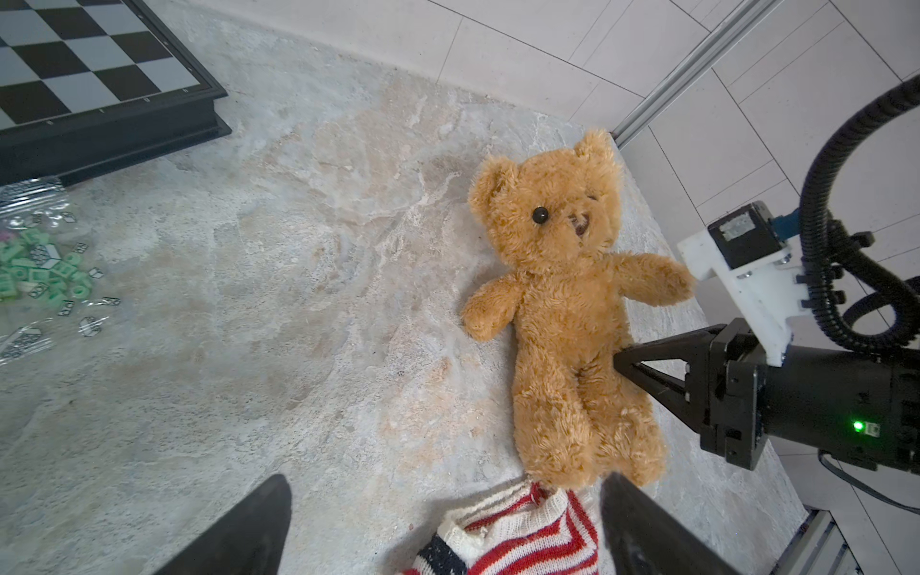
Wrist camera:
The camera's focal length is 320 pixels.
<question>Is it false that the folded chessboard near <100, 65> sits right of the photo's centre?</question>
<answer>Yes</answer>
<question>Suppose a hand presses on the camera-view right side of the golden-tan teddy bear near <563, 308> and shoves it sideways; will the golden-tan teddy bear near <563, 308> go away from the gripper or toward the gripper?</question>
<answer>Toward the gripper</answer>
